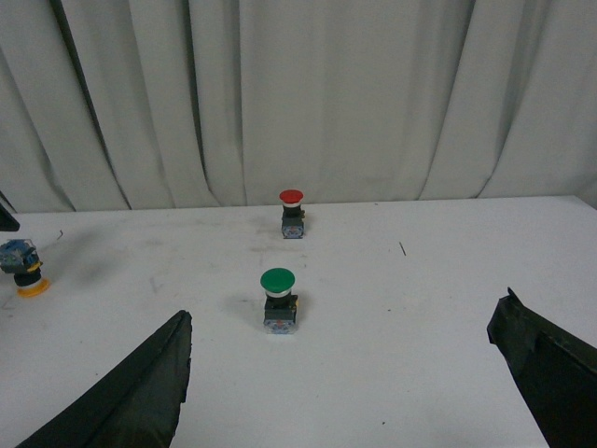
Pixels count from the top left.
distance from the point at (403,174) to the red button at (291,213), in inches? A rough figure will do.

9 inches

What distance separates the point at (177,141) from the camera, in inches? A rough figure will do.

24 inches

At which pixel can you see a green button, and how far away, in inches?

(278,299), 16 inches

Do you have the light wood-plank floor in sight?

no

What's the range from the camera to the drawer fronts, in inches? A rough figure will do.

not visible

